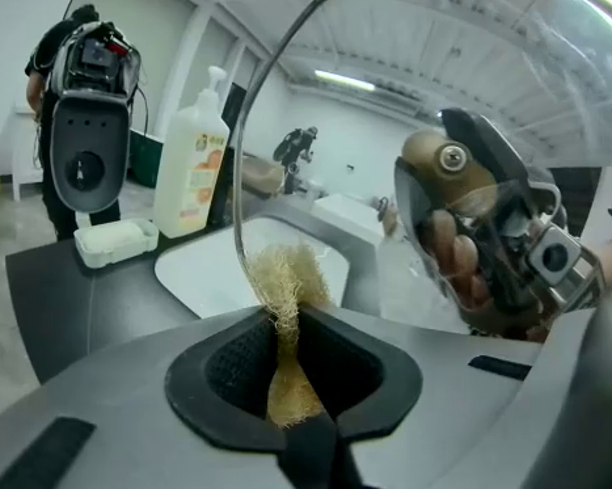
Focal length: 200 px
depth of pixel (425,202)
0.12 metres
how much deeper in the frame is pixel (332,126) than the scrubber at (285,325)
4.14 metres
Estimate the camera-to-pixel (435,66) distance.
1.93 metres
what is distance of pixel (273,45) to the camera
2.61 metres
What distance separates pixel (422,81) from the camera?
2.39 metres
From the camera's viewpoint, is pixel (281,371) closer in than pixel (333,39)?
Yes
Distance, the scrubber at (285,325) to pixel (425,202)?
0.11 metres
